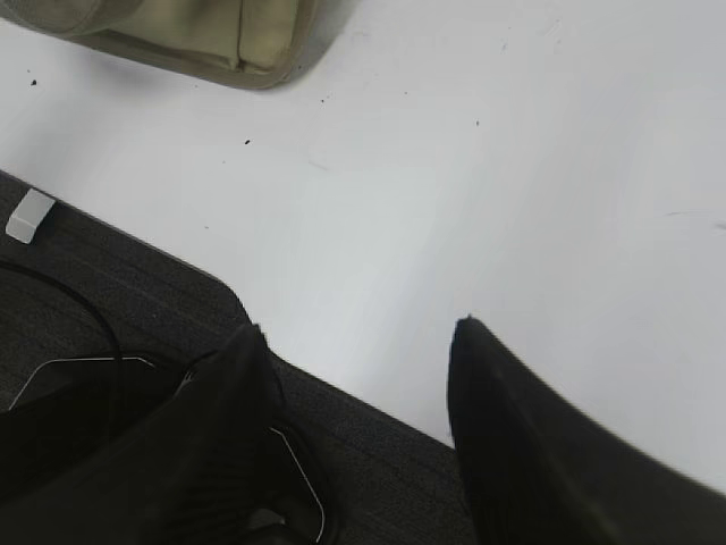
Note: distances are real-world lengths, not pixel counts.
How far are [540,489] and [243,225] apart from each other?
0.936 feet

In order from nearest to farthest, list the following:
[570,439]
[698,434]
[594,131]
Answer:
[570,439] < [698,434] < [594,131]

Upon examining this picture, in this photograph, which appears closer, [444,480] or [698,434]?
[698,434]

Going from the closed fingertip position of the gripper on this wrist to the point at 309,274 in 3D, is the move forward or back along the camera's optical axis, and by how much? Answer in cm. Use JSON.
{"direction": "forward", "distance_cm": 20.4}

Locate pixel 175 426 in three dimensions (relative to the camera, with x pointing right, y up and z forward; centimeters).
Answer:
(-2.7, -2.5, 8.0)

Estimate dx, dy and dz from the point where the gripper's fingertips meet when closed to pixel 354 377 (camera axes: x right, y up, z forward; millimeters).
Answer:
(-5, -44, 187)

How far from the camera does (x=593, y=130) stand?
347 millimetres

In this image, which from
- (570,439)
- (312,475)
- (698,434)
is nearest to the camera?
(570,439)

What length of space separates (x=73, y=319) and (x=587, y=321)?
1092 mm

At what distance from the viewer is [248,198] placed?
340 millimetres

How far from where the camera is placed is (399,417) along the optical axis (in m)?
0.302

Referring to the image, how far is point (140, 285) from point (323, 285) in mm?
917

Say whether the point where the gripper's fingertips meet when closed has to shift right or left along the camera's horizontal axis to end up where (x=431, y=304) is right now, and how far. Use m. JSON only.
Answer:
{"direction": "right", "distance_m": 0.039}

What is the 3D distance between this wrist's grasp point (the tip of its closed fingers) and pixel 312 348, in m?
0.196

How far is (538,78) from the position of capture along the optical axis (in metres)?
0.358

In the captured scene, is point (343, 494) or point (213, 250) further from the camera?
point (343, 494)

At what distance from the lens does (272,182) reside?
34.2 centimetres

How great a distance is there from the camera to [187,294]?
112.1 centimetres

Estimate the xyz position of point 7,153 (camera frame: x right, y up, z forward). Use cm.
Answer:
(-22.4, 6.1, 35.1)

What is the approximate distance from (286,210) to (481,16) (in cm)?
18.4

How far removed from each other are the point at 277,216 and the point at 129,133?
111mm

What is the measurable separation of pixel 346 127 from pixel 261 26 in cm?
7.7

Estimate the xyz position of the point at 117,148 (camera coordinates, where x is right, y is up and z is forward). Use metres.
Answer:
(-0.155, 0.065, 0.351)

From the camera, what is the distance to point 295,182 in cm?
34.2

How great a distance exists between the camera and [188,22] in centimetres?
33.5

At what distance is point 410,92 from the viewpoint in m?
0.358

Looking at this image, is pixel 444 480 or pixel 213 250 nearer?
pixel 213 250
